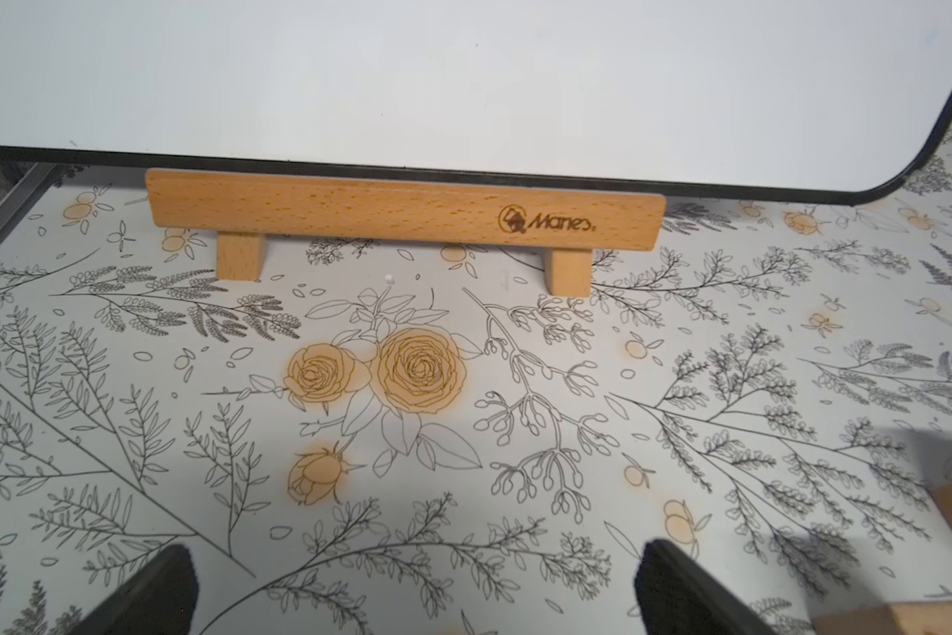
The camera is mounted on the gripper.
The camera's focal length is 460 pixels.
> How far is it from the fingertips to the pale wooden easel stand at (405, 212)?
11.3 cm
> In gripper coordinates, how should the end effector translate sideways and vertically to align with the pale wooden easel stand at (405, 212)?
0.2 cm left, 3.8 cm up
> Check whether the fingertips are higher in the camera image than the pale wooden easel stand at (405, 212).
no
